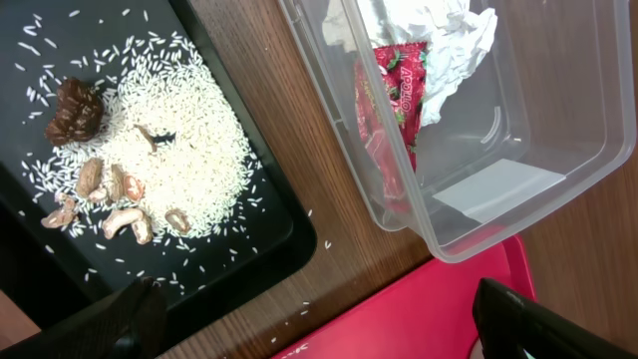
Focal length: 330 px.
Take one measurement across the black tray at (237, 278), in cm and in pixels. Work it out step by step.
True size ≈ 17.5 cm
Edges: (14, 214), (237, 92)
Size in the image = √((237 − 14)² + (214 − 92)²) = 254 px
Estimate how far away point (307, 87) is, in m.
0.265
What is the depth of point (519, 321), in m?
0.074
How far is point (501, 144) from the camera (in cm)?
33.0
